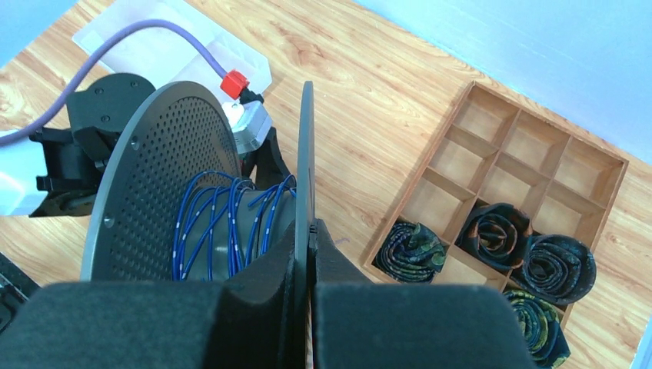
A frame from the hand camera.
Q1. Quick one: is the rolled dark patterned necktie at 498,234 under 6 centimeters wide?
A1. No

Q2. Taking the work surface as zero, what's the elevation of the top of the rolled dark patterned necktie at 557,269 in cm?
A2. Approx. 7.1 centimeters

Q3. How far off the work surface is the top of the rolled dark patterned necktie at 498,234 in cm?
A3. Approx. 7.2 centimeters

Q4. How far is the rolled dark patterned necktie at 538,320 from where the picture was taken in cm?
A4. Approx. 43.4 centimeters

